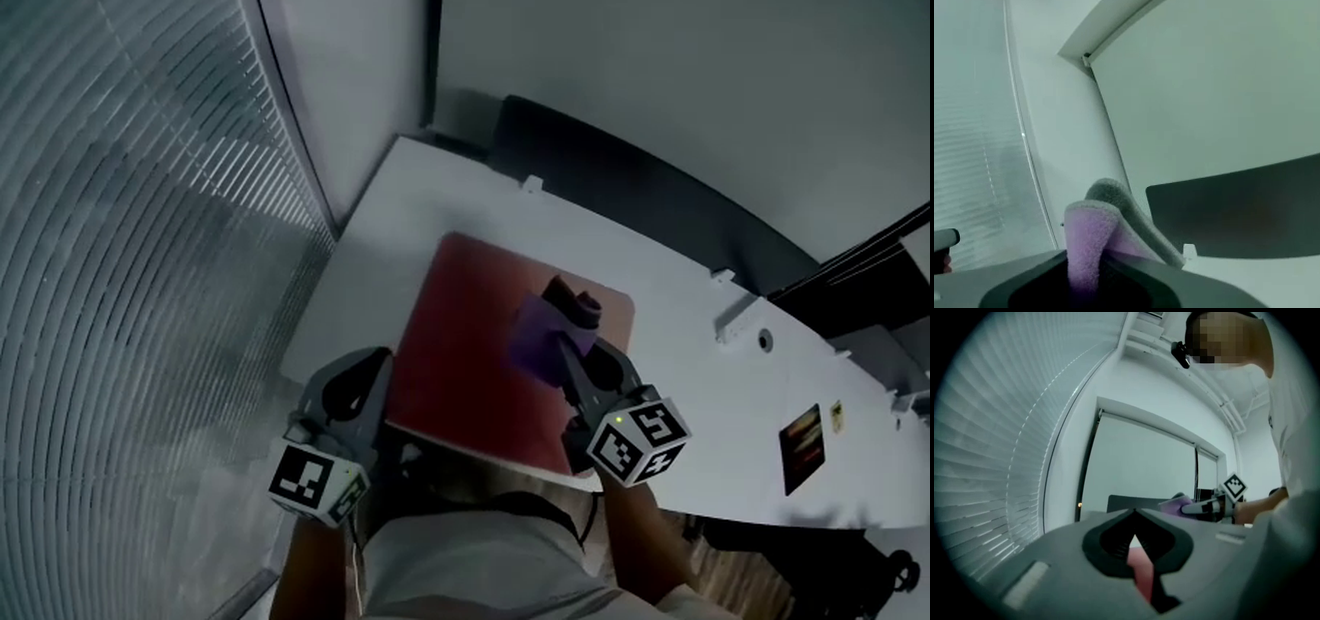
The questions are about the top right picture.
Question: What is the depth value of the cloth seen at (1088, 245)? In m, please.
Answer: 0.077

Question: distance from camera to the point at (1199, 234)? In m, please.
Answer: 0.413

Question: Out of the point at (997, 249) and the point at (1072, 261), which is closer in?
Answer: point at (1072, 261)

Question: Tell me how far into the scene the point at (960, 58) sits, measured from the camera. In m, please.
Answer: 0.368

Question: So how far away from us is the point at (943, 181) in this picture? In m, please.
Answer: 0.260

